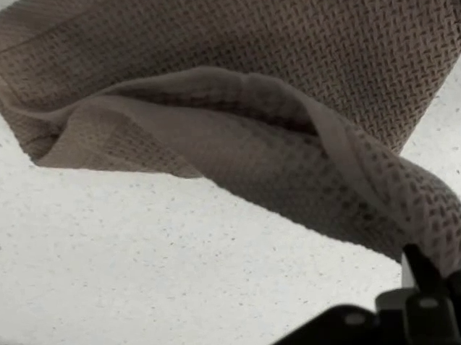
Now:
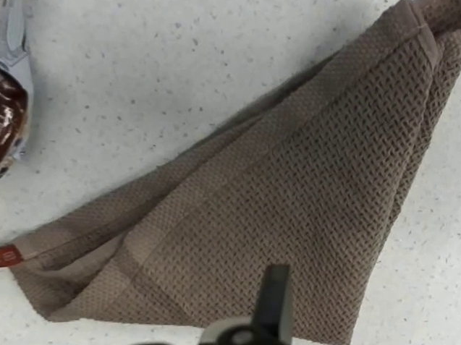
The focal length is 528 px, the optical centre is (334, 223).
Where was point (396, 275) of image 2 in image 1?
[456, 117]
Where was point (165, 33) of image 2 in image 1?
out of view
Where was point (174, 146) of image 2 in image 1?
out of view
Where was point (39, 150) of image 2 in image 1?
out of view
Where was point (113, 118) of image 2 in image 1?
out of view
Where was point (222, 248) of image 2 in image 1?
[231, 64]
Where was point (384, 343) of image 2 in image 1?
hidden
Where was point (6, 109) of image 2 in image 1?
out of view
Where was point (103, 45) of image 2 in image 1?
out of view
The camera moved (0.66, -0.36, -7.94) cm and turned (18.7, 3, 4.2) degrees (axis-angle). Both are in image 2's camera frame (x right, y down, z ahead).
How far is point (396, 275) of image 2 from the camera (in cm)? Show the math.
Same point in image 1: (456, 117)
Lens distortion: small
With the camera's turn undone = (456, 117) rotated by (-18.7, -3, -4.2) degrees = (424, 284)
Shift in x = 424 - 396 = 28 px
Pixels from centre = 424 - 334 = 90 px
Depth = (focal length * move right - pixels from centre * move ahead) / shift = (528 * 0.66 - 90 * (-7.94)) / 28 = (348.48 - (-714.6)) / 28 = 1063.08 / 28 = 38.0 cm
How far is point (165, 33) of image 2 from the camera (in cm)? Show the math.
Same point in image 1: out of view, so can't triangulate
Depth: about 29.0 cm
